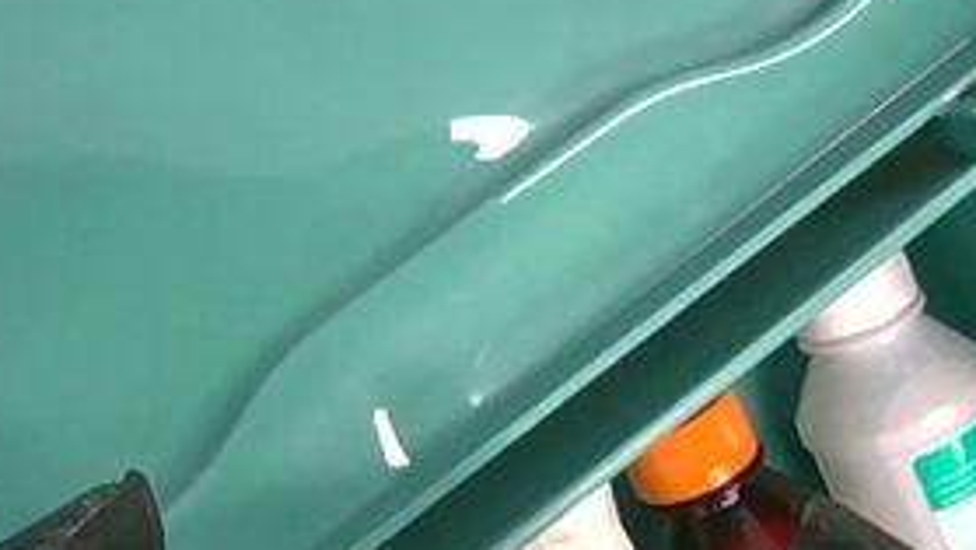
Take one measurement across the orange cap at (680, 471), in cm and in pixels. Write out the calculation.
True size ≈ 2.7 cm
Edge pixels: (644, 499), (748, 422)
Size in pixels = √((748 - 644)² + (499 - 422)²) = 129 px
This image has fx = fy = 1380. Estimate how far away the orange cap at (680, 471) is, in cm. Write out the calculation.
Distance = focal length · true size / size in pixels = 1380 · 2.7 / 129 = 28.9 cm
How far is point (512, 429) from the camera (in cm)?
18.9
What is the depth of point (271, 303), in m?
0.208
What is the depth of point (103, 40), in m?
0.207
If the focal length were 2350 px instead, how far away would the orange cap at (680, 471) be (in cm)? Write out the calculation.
Distance = focal length · true size / size in pixels = 2350 · 2.7 / 129 = 49.2 cm
